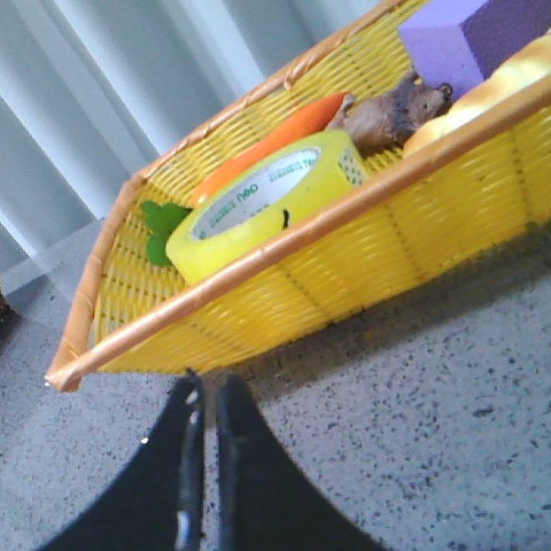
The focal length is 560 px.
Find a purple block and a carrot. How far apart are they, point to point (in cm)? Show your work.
Purple block: at (473, 35), depth ≈ 30.9 cm
Carrot: at (272, 138), depth ≈ 41.4 cm
Difference in the image plane ≈ 10.1 cm
Depth difference = 41.4 − 30.9 = 10.5 cm
Total distance = √(difference in the image plane² + depth difference²) = √(10.1² + 10.5²) = 14.6 cm
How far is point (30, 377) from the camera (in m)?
0.437
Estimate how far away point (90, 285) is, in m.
0.319
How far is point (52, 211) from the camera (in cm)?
79.1
